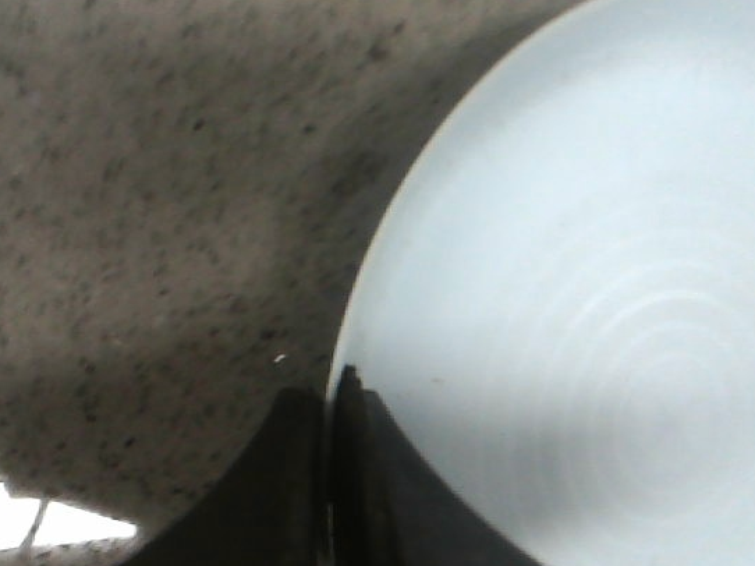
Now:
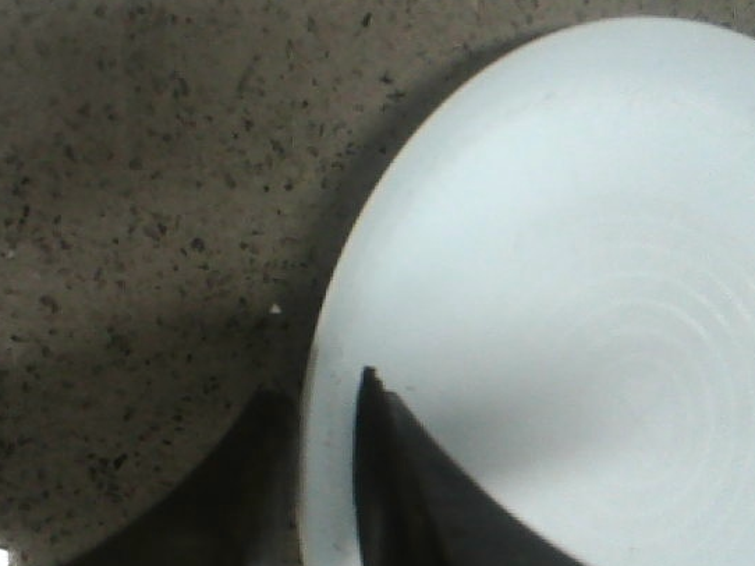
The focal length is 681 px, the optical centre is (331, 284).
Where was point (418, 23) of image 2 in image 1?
out of view
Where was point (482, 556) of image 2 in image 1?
on the gripper
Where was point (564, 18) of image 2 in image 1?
out of view
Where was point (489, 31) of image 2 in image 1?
out of view
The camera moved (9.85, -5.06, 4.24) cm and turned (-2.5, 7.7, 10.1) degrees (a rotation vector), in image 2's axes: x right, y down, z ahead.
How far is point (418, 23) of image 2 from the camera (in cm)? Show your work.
Match in image 1: out of view, so can't triangulate
Depth ≈ 15.9 cm
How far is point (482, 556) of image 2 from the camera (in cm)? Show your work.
Match in image 1: it moves with the camera, so can't triangulate
Depth ≈ 7.2 cm
